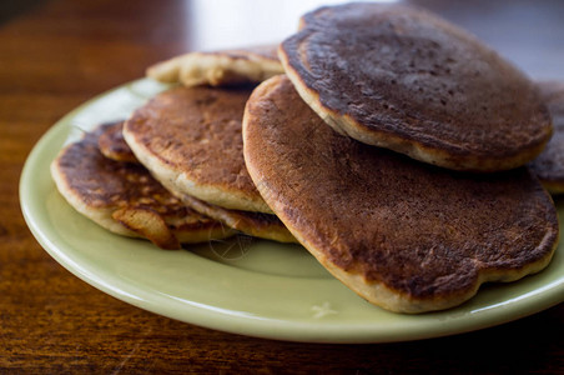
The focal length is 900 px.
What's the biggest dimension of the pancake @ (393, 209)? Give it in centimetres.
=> 10.3 cm.
